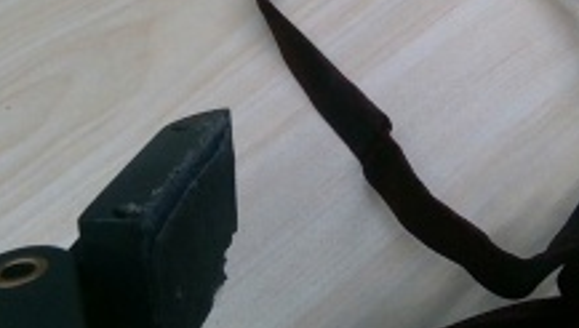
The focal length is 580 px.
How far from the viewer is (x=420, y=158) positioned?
6.27 inches

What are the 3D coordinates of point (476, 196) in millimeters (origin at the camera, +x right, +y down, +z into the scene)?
(50, 9, 152)

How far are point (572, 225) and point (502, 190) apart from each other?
20 millimetres

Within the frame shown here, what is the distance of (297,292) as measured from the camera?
0.15m

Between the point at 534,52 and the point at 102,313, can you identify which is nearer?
the point at 102,313

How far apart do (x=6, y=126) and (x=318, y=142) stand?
9.5 cm

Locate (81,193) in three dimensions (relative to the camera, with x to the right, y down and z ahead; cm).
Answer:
(-5.7, 0.8, 17.2)

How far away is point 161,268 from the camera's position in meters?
0.07

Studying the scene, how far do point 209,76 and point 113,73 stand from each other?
3.1cm

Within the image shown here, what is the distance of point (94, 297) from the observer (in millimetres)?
74

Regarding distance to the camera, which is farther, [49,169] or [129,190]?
[49,169]

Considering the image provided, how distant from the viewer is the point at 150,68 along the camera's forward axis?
187mm

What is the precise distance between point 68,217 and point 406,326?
96 mm

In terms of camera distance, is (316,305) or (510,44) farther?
(510,44)

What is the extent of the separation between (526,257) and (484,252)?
1.1cm

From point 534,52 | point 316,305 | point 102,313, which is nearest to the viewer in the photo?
point 102,313

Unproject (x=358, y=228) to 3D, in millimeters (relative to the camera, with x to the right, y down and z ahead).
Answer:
(19, 17, 154)

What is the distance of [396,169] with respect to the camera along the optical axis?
0.15 meters

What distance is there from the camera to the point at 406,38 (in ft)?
0.58

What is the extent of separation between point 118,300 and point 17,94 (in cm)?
13.8

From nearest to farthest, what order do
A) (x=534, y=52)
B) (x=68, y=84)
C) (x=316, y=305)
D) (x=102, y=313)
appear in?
(x=102, y=313) → (x=316, y=305) → (x=534, y=52) → (x=68, y=84)

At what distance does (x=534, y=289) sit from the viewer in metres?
0.14

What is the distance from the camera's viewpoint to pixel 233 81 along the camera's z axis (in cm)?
18.0
